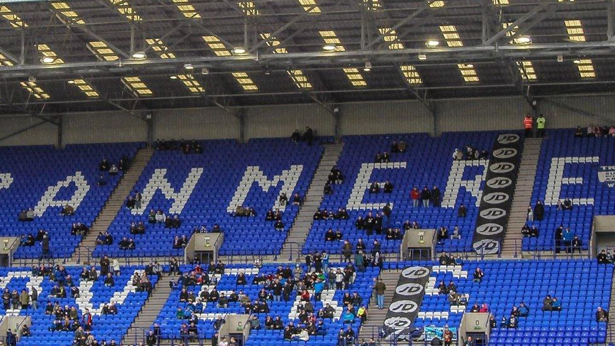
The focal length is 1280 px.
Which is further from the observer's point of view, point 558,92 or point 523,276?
point 558,92

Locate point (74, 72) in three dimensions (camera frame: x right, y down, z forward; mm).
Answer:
(-9272, -4011, 50392)

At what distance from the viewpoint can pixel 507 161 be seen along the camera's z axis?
61807 millimetres

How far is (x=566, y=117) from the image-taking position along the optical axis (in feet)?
208

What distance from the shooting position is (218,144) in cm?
6706

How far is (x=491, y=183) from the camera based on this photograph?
60559mm

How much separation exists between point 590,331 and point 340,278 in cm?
1125

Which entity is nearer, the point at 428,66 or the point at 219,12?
the point at 219,12

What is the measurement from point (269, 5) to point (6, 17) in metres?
10.6

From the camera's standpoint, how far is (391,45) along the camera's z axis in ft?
180

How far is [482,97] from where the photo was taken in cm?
6440

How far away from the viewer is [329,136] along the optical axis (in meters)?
65.8

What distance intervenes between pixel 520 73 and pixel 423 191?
7.00 m

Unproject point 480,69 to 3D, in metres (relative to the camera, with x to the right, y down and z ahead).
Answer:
(8.01, -4.79, 60.29)

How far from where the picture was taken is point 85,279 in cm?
5765

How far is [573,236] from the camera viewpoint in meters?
56.2

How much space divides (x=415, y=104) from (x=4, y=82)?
20.7 m

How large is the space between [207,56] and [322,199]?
40.3 feet

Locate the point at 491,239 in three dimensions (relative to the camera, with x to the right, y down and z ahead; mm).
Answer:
(8072, 2929, 56943)

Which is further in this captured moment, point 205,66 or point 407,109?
point 407,109

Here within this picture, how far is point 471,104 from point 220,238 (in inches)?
575
